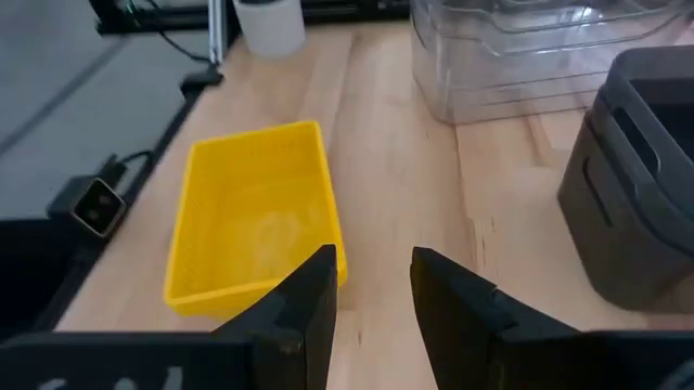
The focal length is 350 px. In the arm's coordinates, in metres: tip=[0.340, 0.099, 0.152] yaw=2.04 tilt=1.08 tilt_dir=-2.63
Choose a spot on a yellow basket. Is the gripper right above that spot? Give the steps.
Yellow basket: pixel (256, 222)
Spot straight below the gripper: (384, 386)
Gap right in the image ≈ -0.108 m
Gap up in the image ≈ 0.140 m
Image right, in the arm's axes = (cos(yaw), sin(yaw)) = (cos(2.04), sin(2.04)) = (-0.452, 0.892)
Image up, in the arm's axes = (-sin(yaw), cos(yaw)) = (-0.892, -0.452)
Move = gap right × image right + gap up × image up = -0.108 × (-0.452, 0.892) + 0.140 × (-0.892, -0.452) = (-0.076, -0.160) m
New position = tip + move = (0.340, 0.099) + (-0.076, -0.160) = (0.264, -0.061) m
Distance to move = √((-0.076)² + (-0.160)²) = 0.177 m
Lined up (within 0.02 m)? 0.177 ≥ 0.02, so no
